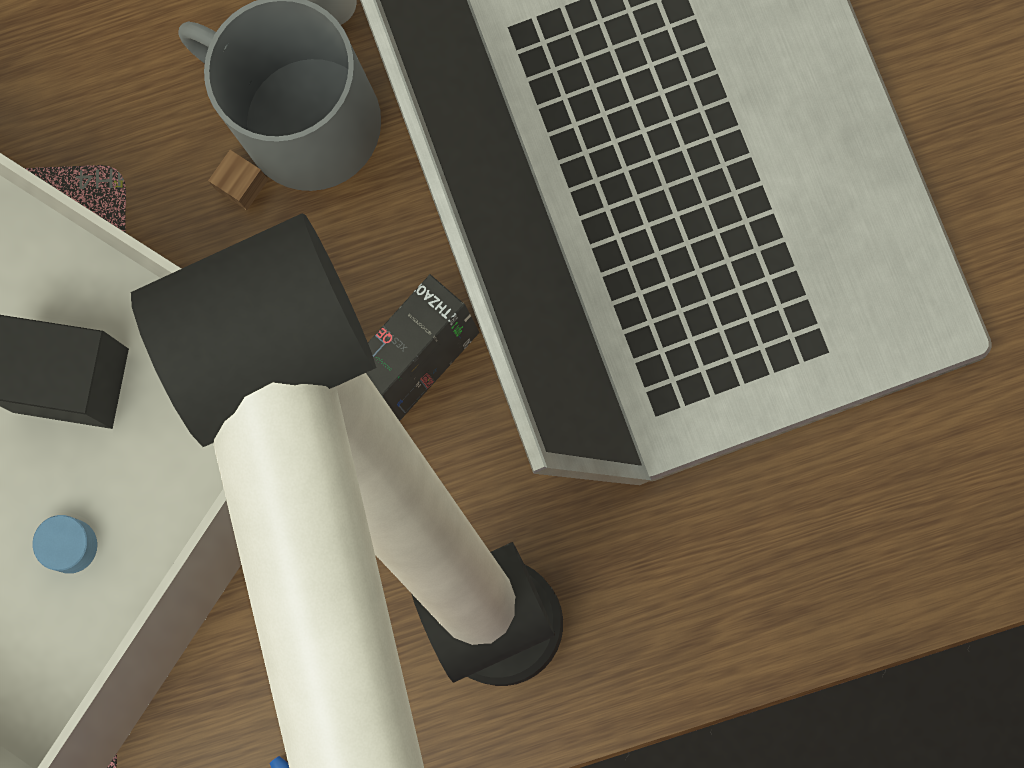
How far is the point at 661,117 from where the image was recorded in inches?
50.20

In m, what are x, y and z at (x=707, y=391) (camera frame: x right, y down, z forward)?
(0.117, 0.004, 1.244)

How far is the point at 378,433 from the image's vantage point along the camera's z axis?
76.2cm

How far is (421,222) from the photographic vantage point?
129.0 cm

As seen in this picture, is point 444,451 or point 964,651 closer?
point 444,451

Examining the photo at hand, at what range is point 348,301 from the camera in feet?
2.27

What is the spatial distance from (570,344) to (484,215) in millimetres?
104

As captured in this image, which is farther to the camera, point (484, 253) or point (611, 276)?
point (611, 276)

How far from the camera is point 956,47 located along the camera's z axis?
1.28 m

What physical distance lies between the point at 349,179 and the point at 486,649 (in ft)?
1.13

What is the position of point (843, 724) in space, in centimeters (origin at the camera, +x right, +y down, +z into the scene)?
(33.8, 34.8, 211.4)

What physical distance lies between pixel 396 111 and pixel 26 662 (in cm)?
41.0

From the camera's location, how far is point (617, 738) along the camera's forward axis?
122.6cm

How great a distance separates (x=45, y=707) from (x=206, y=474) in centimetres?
17.0

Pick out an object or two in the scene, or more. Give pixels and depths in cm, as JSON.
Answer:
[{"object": "laptop", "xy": [676, 219], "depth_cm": 126.4}, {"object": "mug", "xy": [290, 91], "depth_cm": 130.8}]

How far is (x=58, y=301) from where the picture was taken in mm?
1297

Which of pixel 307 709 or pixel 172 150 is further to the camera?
pixel 172 150

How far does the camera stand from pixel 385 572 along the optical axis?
1255 mm
